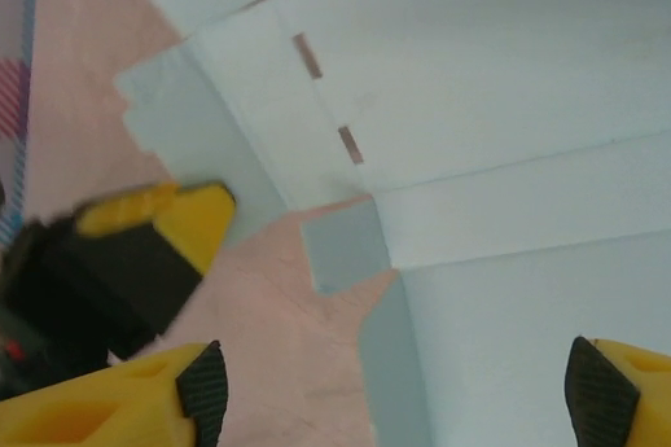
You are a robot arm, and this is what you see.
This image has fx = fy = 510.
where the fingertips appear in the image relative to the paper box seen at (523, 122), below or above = below
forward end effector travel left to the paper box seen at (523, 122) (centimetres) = 13.8
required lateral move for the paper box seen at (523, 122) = right
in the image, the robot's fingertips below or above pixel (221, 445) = above
